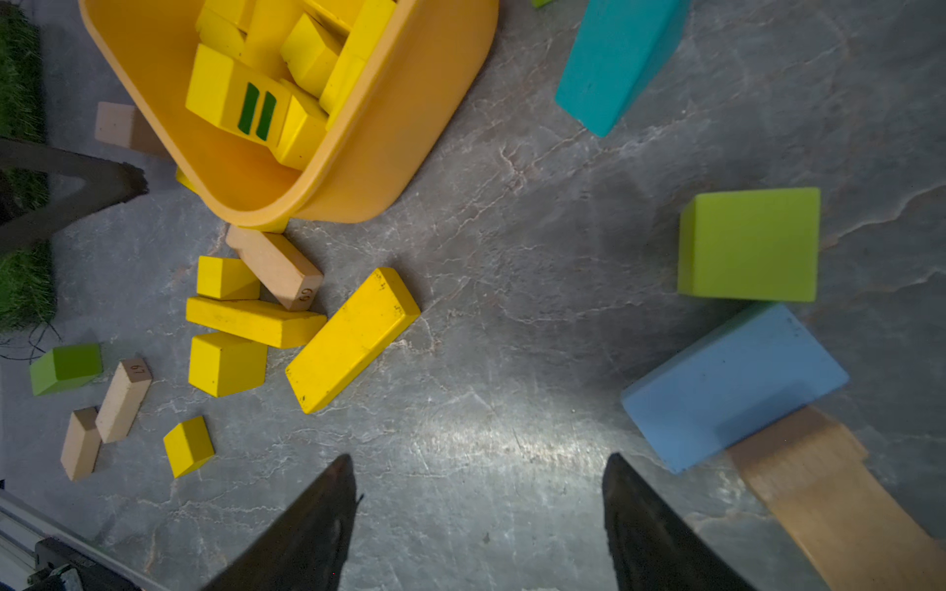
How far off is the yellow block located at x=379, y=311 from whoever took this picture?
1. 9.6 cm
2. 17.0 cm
2
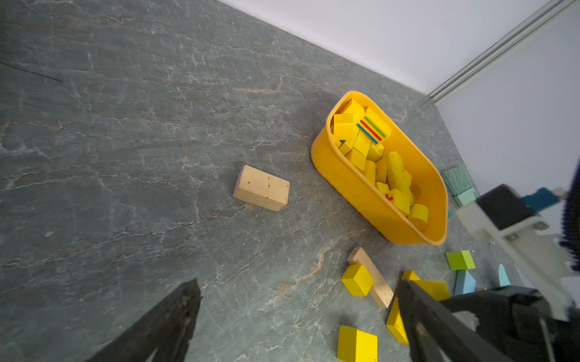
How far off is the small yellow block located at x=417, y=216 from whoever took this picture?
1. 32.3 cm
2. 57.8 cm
1
